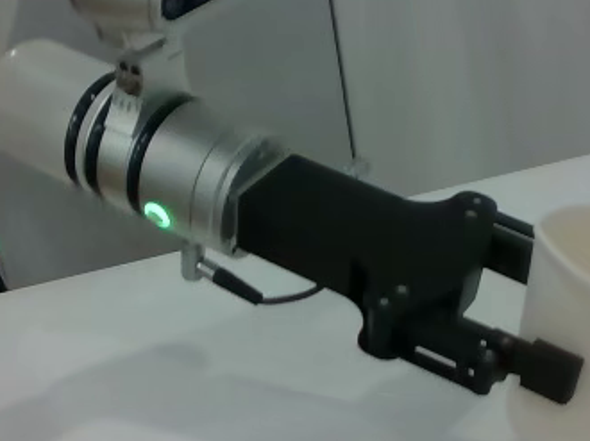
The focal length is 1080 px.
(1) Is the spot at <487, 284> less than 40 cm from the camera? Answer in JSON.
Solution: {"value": false}
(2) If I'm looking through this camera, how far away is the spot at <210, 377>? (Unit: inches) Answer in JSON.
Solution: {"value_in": 24}
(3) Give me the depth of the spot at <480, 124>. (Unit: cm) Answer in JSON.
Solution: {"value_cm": 151}
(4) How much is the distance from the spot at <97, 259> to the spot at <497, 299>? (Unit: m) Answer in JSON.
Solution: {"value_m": 1.55}
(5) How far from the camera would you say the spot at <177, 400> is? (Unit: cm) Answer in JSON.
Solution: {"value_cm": 59}
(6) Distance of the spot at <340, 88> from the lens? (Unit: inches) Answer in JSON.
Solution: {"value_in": 81}
